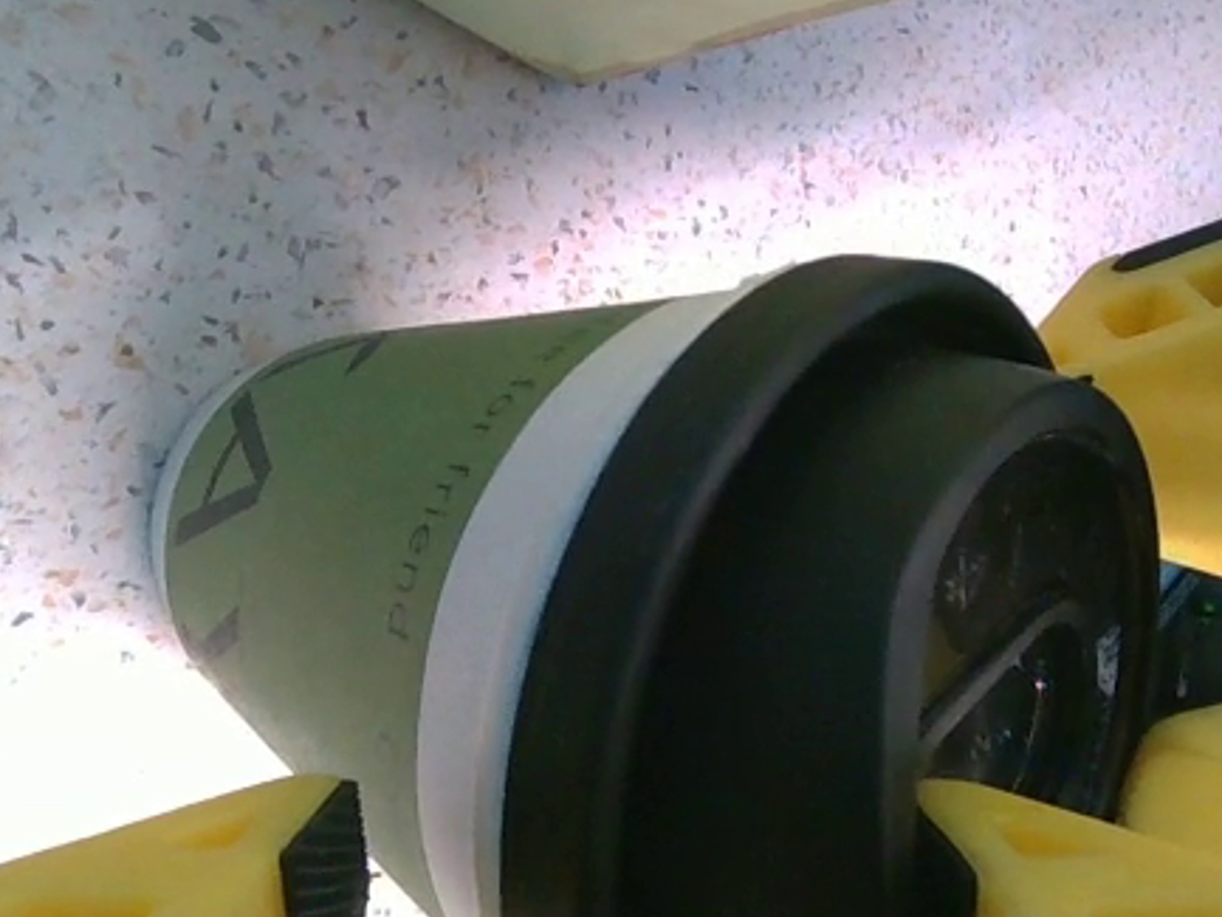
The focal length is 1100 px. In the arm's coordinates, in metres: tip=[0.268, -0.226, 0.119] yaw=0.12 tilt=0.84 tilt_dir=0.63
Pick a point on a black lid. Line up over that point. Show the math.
Black lid: pixel (833, 689)
Going straight down, the gripper lands at: (621, 833)
Error right in the image ~ 0.000 m
Error up in the image ~ 0.017 m
Image right, in the arm's axes = (cos(yaw), sin(yaw)) = (cos(0.12), sin(0.12)) = (0.993, 0.120)
Image up, in the arm's axes = (-sin(yaw), cos(yaw)) = (-0.120, 0.993)
Move = error right * image right + error up * image up = 0.000 * (0.993, 0.120) + 0.017 * (-0.120, 0.993) = (-0.002, 0.017) m
New position = tip + move = (0.268, -0.226) + (-0.002, 0.017) = (0.266, -0.209) m
Length of the move = sqrt((-0.002)**2 + 0.017**2) = 0.017 m
Already lined up (within 0.02 m)? 0.017 < 0.02, so yes
